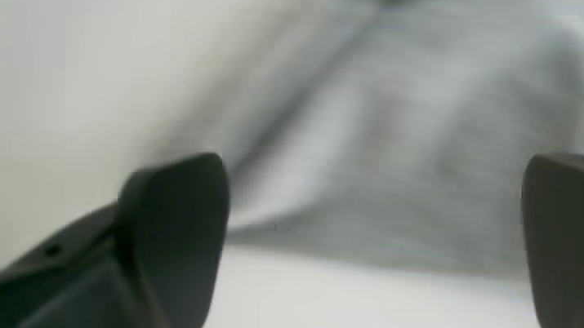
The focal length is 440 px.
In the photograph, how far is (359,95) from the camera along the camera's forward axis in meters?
0.237

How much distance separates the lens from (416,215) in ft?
0.702

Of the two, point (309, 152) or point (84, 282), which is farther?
point (309, 152)

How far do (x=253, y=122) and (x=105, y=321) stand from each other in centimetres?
17.4

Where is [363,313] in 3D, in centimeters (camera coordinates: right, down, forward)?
(3.4, 7.2, 20.5)

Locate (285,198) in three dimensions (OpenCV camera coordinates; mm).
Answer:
(-2, 18, 230)

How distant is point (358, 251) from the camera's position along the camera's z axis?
0.703 feet

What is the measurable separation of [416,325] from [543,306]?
129 mm

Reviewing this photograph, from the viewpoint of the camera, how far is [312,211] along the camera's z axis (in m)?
0.225

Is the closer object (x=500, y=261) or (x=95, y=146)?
(x=500, y=261)

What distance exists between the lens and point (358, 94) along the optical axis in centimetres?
23.8

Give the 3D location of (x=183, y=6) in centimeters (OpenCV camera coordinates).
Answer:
(-5.6, -8.5, 27.1)

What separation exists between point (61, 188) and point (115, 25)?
92 mm

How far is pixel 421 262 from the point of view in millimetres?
207

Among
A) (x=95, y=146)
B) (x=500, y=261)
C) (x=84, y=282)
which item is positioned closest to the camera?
(x=84, y=282)

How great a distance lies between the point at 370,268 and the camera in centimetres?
21.1

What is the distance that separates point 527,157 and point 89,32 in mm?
242

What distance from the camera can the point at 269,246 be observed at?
8.82 inches

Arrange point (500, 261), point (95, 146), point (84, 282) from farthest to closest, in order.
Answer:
1. point (95, 146)
2. point (500, 261)
3. point (84, 282)

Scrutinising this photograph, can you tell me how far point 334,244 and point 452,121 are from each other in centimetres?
8.8

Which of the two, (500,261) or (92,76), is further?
(92,76)

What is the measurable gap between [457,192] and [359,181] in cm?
5.0

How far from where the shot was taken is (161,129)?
0.252 meters
